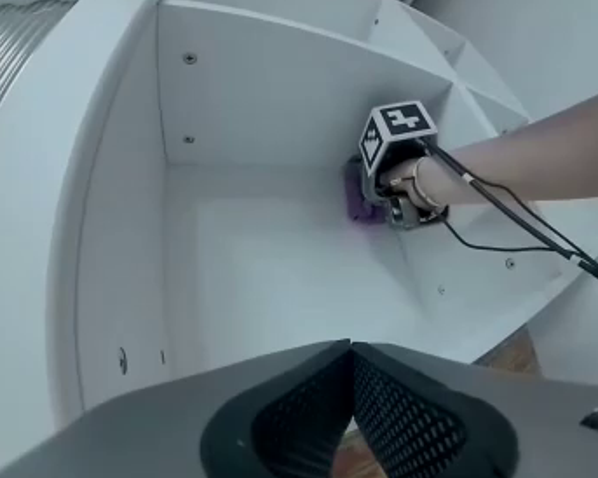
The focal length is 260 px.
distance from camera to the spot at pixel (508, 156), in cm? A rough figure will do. 18 cm
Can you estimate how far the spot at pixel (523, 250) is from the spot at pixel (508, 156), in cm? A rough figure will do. 15 cm
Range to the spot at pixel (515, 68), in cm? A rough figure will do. 61 cm
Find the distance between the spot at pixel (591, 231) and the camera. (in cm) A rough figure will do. 32 cm
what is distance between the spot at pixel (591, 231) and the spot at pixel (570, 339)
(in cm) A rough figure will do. 25 cm
